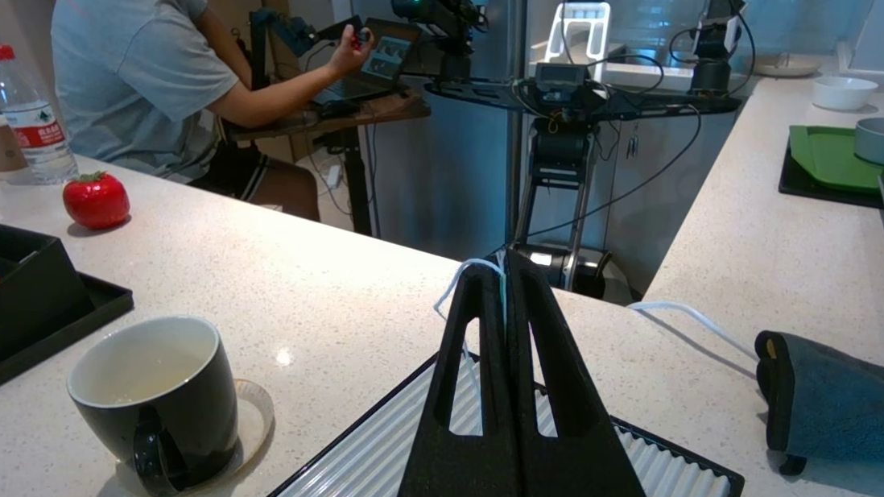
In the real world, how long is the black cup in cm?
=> Approximately 11.9 cm.
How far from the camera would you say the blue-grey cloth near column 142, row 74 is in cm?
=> Approximately 113.0 cm.
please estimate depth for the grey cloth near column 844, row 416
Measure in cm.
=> Approximately 33.8 cm.
